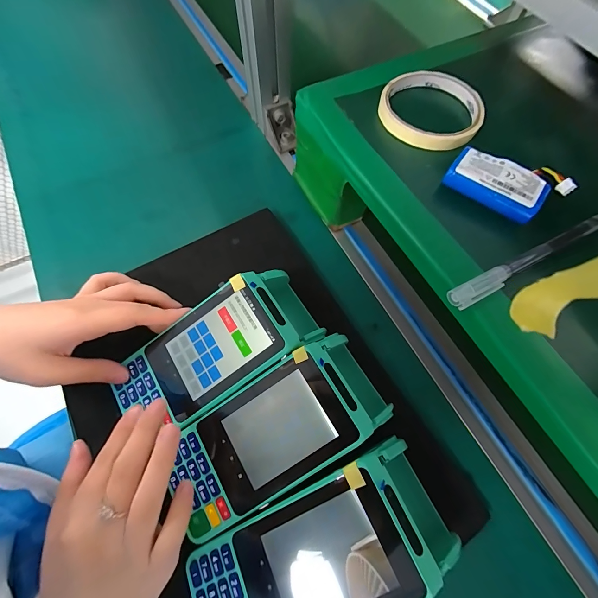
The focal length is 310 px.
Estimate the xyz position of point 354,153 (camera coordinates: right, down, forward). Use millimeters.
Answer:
(47, -122, 264)

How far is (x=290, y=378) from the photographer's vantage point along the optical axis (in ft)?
0.744

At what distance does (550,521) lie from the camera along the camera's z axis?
242 mm

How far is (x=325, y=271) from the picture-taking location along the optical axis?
33.7 centimetres

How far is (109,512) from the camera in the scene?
177mm

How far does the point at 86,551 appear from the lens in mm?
176

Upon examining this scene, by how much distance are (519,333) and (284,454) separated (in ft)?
0.576

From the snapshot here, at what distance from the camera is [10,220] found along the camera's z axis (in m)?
0.897

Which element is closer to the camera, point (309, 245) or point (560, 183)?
point (560, 183)

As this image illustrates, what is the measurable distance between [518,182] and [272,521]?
28.7 centimetres

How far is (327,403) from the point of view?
21.9 cm

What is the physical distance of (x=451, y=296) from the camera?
0.661ft

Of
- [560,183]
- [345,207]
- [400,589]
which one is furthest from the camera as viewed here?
[345,207]

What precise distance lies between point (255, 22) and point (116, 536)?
0.432 metres

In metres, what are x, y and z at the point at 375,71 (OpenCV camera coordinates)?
(0.076, -0.226, 0.311)

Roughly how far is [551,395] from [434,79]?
0.278 metres

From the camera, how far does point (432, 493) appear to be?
234mm

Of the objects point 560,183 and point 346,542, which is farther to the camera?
point 560,183

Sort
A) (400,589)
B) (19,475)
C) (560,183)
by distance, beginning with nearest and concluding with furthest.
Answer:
(400,589)
(19,475)
(560,183)

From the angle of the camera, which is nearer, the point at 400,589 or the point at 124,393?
the point at 400,589

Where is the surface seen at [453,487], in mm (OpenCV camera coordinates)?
(119, 146, 242)

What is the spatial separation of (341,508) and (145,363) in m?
0.179

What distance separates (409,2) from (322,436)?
1158mm
